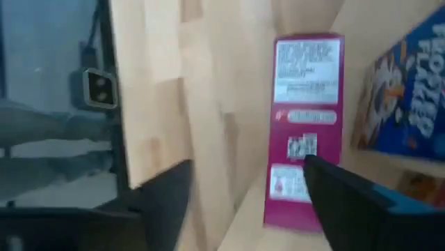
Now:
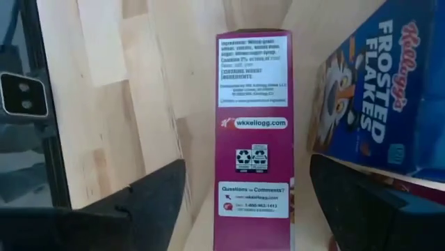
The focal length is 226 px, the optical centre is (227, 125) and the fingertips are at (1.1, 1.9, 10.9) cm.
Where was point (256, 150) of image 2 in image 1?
[307, 140]
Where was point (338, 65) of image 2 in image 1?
[388, 66]
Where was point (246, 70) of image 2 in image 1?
[300, 69]
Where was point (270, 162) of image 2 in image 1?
[319, 150]
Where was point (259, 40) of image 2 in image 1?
[313, 43]
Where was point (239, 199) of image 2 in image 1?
[289, 183]
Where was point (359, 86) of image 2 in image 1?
[409, 86]
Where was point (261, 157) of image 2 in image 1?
[310, 147]
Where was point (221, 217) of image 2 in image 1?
[271, 201]
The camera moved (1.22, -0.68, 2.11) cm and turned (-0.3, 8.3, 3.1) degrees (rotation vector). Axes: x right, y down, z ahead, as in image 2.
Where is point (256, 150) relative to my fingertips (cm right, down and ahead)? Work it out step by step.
Same point in image 1: (307, 140)
Lens distortion: small
With the camera's turn undone = (307, 140) rotated by (0.3, -8.3, -3.1) degrees = (272, 135)
Shift in x = 272 - 256 = 16 px
Pixels from centre = 272 - 227 = 45 px
Depth = (focal length * move right - pixels from centre * move ahead) / shift = (226 * 1.22 - 45 * 2.11) / 16 = (275.72 - 94.95) / 16 = 180.77 / 16 = 11.3 cm
Right of the camera = (x - centre x) * depth / focal length = (256 - 227) * 11.3 / 226 = 1.5 cm
Down from the camera = (y - centre y) * depth / focal length = (150 - 125) * 11.3 / 226 = 1.2 cm
From the fingertips = (right, down, depth) - fingertips = (1.5, 1.2, 11.3) - (1.1, 1.9, 10.9) = (0.4, -0.7, 0.4) cm
Would closing now pinch that exact spot? maybe
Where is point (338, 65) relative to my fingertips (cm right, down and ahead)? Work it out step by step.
Same point in image 1: (388, 66)
Lens distortion: small
With the camera's turn undone = (388, 66) rotated by (0.3, -8.3, -3.1) degrees = (340, 63)
Shift in x = 340 - 338 = 2 px, too small to triangulate
Estimated depth: about 14.6 cm
Right of the camera = (x - centre x) * depth / focal length = (338 - 227) * 14.6 / 226 = 7.2 cm
Down from the camera = (y - centre y) * depth / focal length = (65 - 125) * 14.6 / 226 = -3.9 cm
From the fingertips = (right, down, depth) - fingertips = (7.2, -3.9, 14.6) - (1.1, 1.9, 10.9) = (6.1, -5.8, 3.7) cm
Would closing now pinch that exact spot? no
